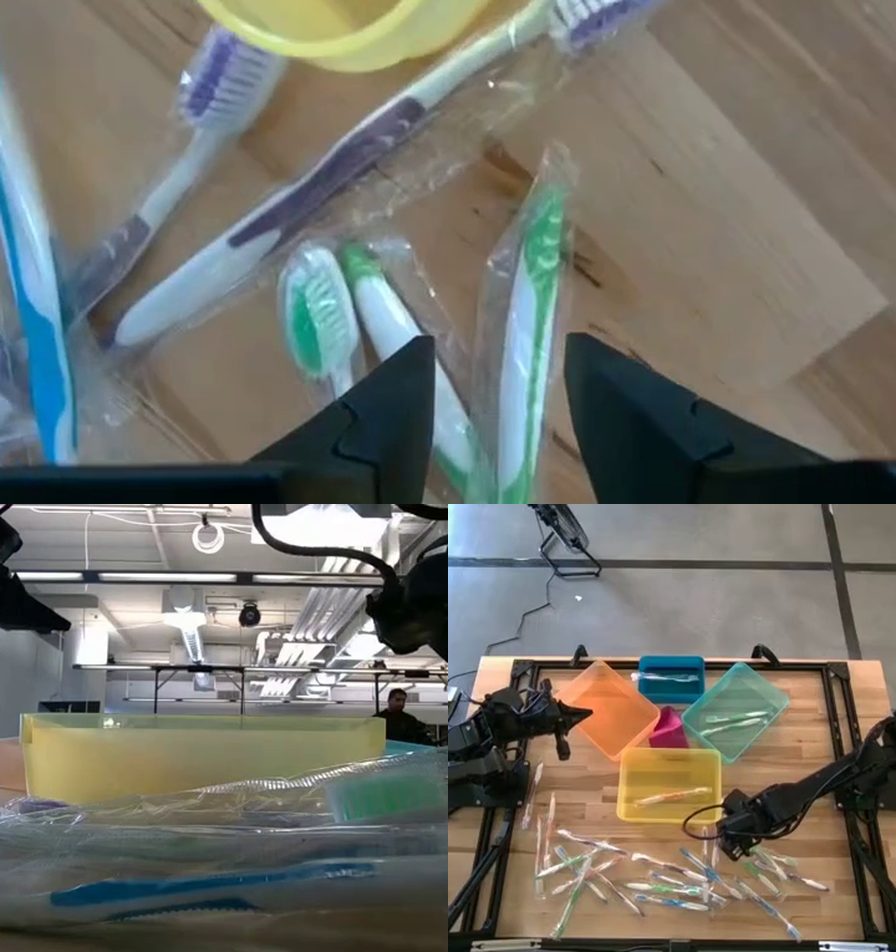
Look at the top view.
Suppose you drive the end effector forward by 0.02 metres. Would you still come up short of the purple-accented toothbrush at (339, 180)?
yes
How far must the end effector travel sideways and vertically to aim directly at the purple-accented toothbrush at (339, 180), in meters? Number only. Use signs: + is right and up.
-0.04, 0.03
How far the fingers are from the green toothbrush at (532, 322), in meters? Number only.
0.03
